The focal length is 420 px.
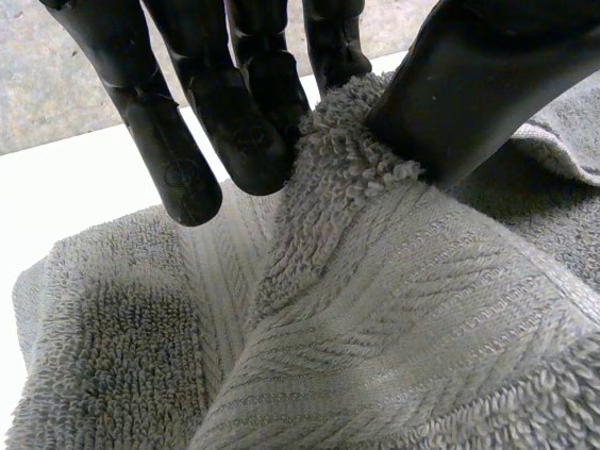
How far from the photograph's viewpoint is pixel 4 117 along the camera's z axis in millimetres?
531

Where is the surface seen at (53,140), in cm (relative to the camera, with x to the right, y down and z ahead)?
(-32.7, -11.2, 56.2)

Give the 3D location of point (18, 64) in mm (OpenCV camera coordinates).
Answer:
(-343, -197, 516)

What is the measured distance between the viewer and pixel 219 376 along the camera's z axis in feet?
0.422

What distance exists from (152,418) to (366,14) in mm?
707

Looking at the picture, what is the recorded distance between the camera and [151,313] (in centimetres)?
14.3

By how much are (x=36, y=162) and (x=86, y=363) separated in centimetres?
43.4

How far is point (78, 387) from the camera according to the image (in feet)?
0.382

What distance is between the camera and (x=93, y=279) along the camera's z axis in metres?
0.149

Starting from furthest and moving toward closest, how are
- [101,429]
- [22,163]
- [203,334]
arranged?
1. [22,163]
2. [203,334]
3. [101,429]

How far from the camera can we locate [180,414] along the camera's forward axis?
4.65 inches

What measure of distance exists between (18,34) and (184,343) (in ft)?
1.788

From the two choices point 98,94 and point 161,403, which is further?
point 98,94

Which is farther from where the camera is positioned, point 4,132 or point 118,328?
point 4,132

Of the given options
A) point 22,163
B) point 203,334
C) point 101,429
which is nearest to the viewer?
point 101,429

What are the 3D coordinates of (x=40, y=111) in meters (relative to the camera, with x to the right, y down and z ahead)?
(-0.333, -0.147, 0.544)

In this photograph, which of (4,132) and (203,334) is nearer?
(203,334)

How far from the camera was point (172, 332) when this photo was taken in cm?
13.9

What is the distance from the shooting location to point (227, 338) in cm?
13.9

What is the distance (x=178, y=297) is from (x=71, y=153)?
0.405m

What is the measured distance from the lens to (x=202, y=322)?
0.144 metres

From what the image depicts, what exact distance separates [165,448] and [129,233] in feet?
0.309

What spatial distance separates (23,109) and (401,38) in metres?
0.588
